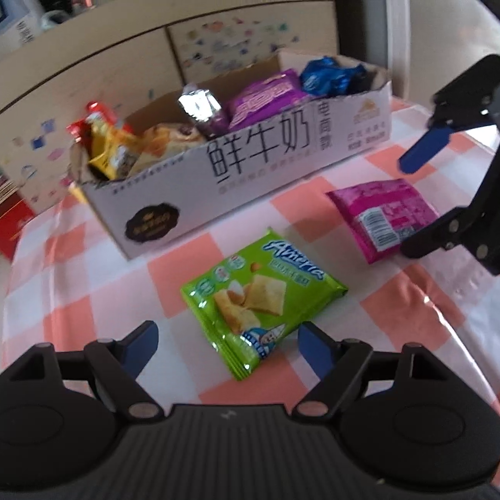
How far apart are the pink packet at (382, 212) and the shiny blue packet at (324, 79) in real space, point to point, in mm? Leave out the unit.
143
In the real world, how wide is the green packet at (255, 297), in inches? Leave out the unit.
3.0
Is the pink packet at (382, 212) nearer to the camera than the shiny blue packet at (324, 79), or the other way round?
pink packet
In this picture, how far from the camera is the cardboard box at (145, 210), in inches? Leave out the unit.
7.5
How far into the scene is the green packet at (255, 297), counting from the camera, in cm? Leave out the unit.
16.0
